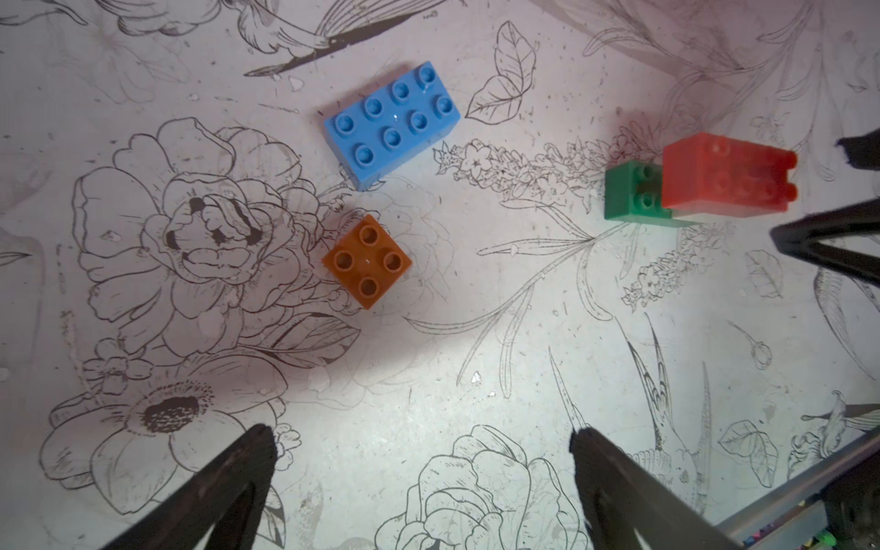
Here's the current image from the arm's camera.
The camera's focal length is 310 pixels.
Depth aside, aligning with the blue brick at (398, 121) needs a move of 0.014 metres to the left and 0.081 metres up.
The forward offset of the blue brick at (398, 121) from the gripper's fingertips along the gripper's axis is 0.108 metres.
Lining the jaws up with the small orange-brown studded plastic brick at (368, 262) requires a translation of 0.028 metres to the left and 0.024 metres up.
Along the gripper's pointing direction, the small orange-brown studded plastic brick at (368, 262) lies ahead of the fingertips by 0.073 metres.
